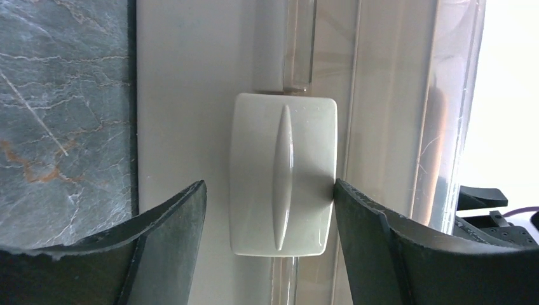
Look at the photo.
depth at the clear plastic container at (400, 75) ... 6.6 inches
